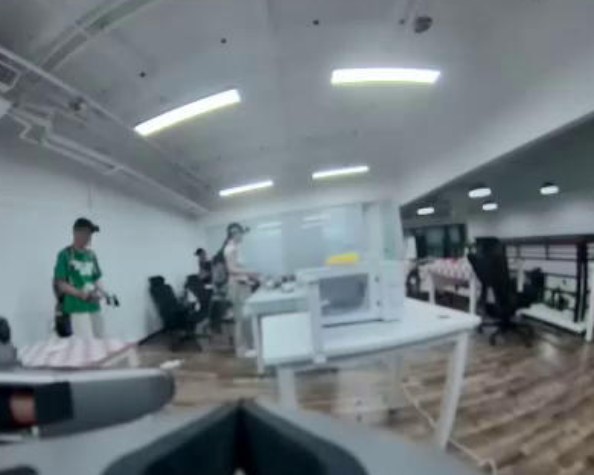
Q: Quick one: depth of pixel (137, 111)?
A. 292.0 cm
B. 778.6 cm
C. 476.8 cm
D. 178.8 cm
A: A
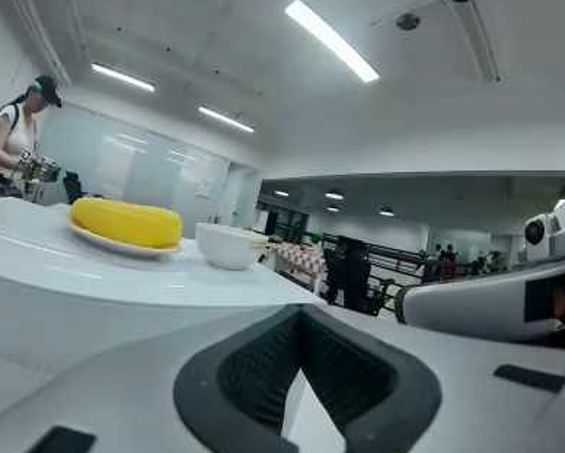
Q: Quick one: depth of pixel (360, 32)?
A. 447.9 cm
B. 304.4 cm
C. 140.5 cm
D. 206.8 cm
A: D
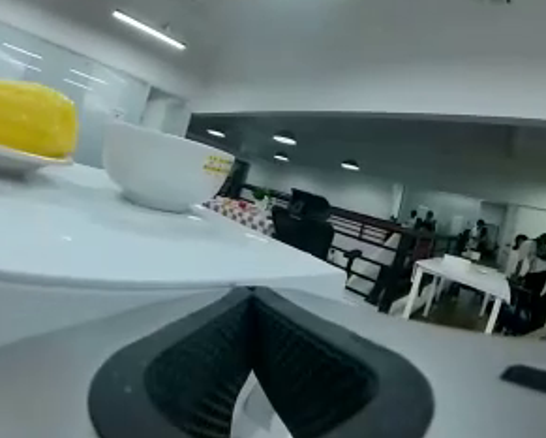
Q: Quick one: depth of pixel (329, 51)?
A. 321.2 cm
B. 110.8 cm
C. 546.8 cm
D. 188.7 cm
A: A
